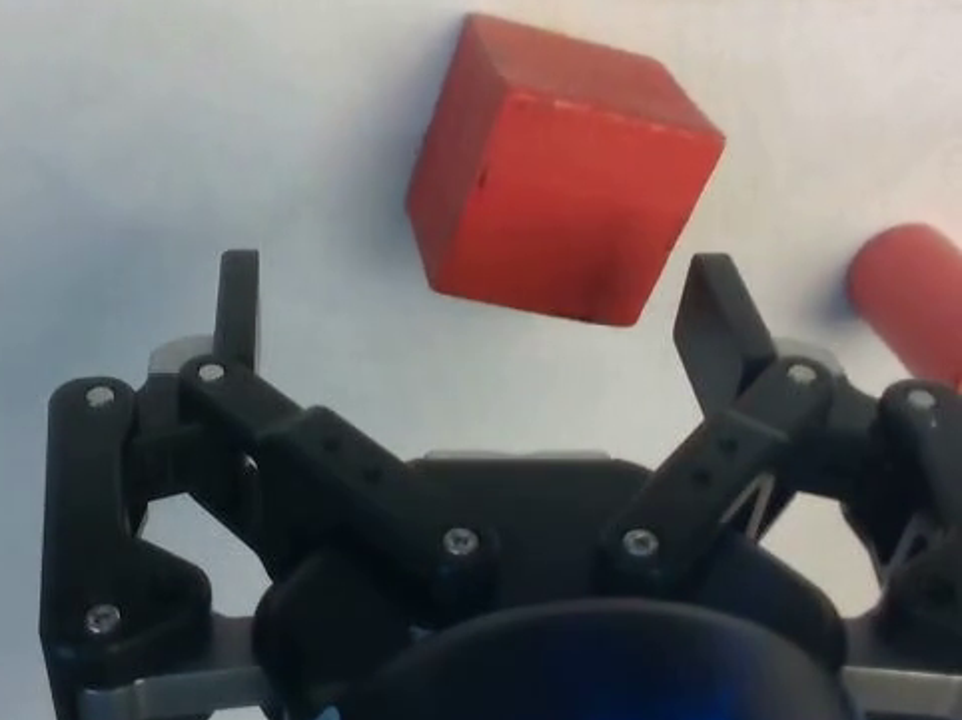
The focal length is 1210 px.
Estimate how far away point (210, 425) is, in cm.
17.4
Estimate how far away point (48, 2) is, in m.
0.280
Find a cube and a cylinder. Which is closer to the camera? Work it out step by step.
Cube: at (563, 170), depth ~ 25.7 cm
Cylinder: at (911, 294), depth ~ 31.1 cm
Compare the depths: 25.7 < 31.1
Answer: cube
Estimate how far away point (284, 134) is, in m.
0.301
